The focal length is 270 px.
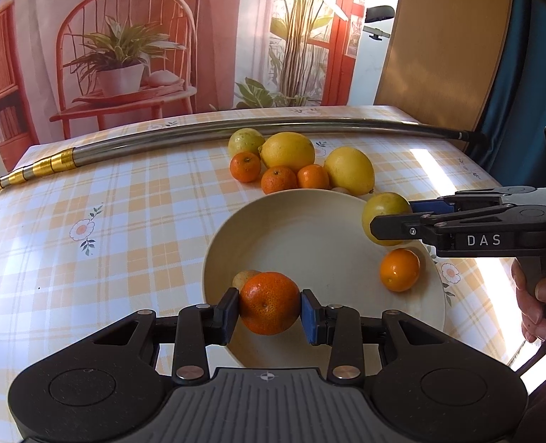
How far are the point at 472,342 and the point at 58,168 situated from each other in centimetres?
54.2

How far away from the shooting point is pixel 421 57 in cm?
53.8

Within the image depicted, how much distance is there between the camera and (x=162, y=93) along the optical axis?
25.54 inches

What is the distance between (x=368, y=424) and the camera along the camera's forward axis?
1.58 inches

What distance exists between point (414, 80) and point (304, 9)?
14.49 inches

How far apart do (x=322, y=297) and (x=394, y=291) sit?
0.206 feet

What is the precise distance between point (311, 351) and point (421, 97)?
0.74 metres

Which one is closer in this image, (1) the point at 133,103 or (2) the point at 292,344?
(2) the point at 292,344

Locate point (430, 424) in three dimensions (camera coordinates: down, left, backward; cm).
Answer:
(4.2, -3.3, -3.6)

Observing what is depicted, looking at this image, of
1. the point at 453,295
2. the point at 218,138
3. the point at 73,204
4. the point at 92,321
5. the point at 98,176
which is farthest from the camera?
the point at 218,138

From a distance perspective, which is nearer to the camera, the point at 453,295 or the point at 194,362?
the point at 194,362

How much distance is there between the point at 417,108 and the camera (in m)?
0.63

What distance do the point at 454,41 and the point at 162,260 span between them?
80.5cm

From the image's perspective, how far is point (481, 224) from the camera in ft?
0.37

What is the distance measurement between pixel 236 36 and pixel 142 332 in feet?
2.50

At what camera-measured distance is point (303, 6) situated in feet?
1.85

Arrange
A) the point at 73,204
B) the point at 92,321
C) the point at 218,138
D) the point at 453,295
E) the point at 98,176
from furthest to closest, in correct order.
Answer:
the point at 218,138
the point at 98,176
the point at 73,204
the point at 453,295
the point at 92,321

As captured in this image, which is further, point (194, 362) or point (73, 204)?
point (73, 204)

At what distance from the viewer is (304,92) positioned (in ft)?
2.51

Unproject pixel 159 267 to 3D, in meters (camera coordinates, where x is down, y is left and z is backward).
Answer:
(0.039, 0.097, -0.210)

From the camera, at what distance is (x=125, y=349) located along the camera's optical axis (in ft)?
0.20

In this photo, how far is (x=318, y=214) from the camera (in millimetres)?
261

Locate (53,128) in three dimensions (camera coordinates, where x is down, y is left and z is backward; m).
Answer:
(-0.296, 0.668, -0.566)
